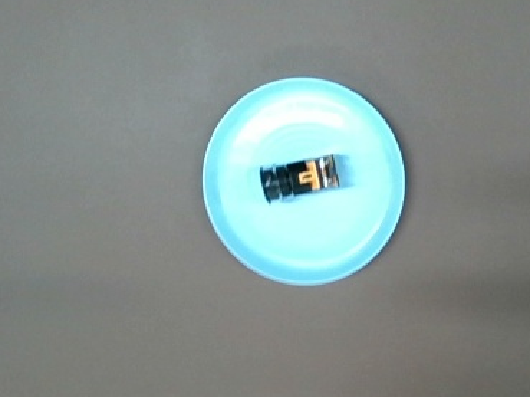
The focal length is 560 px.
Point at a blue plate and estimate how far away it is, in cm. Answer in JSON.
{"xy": [240, 212], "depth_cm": 52.2}
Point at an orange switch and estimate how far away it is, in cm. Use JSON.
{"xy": [300, 177], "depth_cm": 48.1}
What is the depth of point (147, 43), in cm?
50.5
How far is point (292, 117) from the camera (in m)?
0.495
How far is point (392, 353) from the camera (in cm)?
54.7
